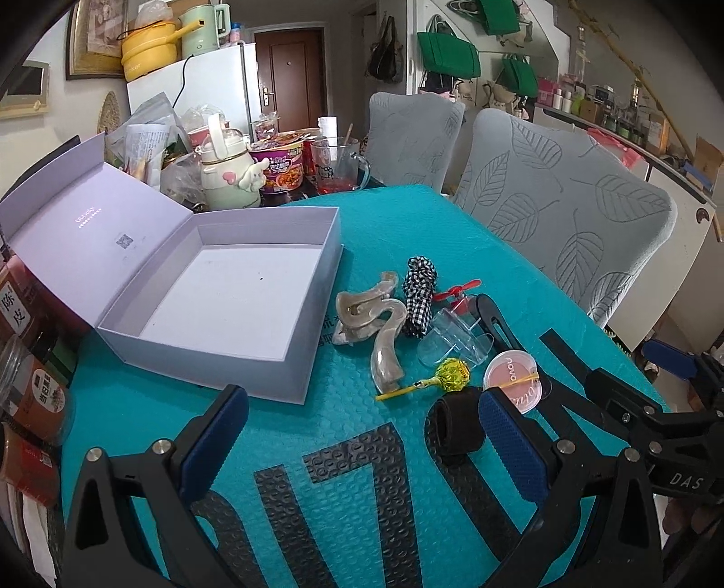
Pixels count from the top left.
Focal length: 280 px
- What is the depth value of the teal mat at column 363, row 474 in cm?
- As far as I can tell, the teal mat at column 363, row 474 is 16.5 cm from the camera.
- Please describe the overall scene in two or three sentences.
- A table with a teal covering stands in a cluttered domestic room, with an open, empty pale lavender box on its left and a group of small objects near its centre. Jars, food containers and a pot-shaped vessel crowd the left and far edges, while grey upholstered seating with a leaf pattern stands beyond the table. A brown door, hanging green bags and a counter filled with bottles are visible in the background.
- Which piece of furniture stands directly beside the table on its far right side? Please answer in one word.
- Chair
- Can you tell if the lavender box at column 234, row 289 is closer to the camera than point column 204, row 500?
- No
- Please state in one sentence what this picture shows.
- The picture shows black gripper jaws in front of a table on which an open box and a cluster of small household items have been placed.
